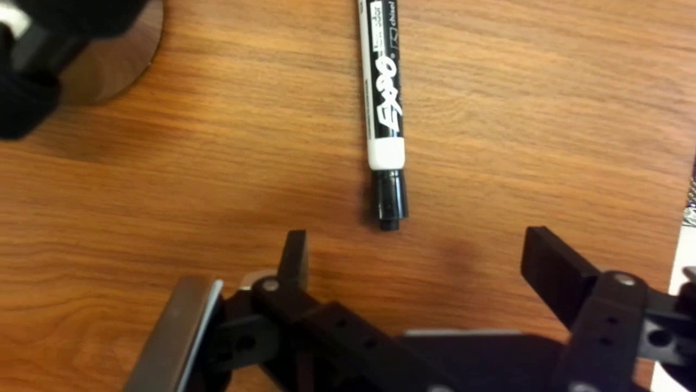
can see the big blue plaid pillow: 0
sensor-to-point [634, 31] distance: 0.197 m
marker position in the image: [385, 108]
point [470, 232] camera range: 0.201 m
